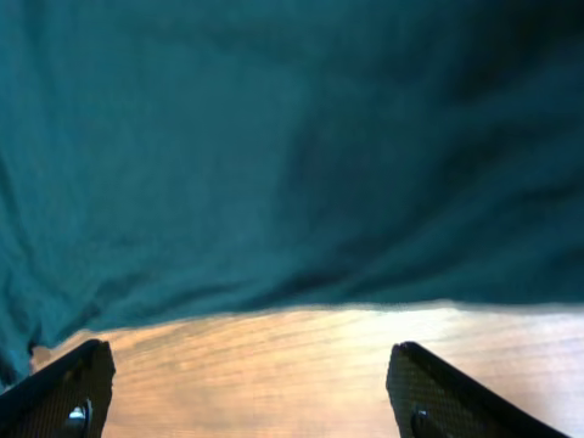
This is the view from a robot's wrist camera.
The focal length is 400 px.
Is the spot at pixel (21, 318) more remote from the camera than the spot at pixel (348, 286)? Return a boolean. True
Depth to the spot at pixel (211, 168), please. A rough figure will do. Approx. 18 cm.
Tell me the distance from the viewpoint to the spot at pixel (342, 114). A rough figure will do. Approx. 15 cm.
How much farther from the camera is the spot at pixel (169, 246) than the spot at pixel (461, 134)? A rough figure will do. Approx. 7 cm.
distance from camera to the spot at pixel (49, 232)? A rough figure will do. Approx. 23 cm.
